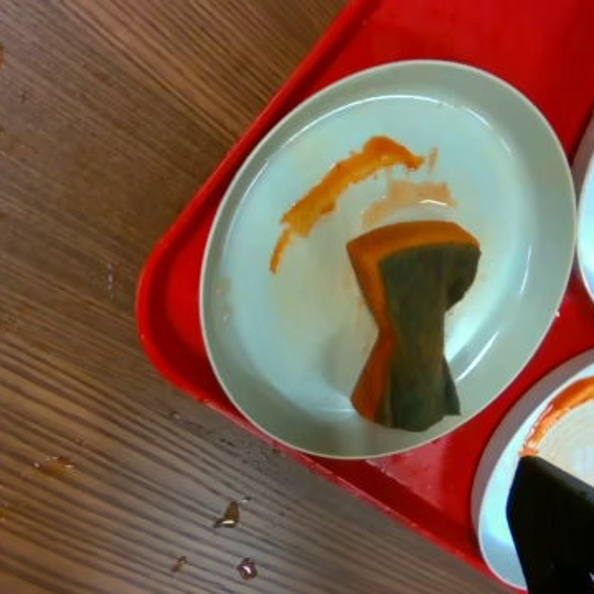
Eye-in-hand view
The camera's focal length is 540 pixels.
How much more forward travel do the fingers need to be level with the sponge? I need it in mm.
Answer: 134 millimetres.
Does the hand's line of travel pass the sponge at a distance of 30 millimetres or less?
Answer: No.
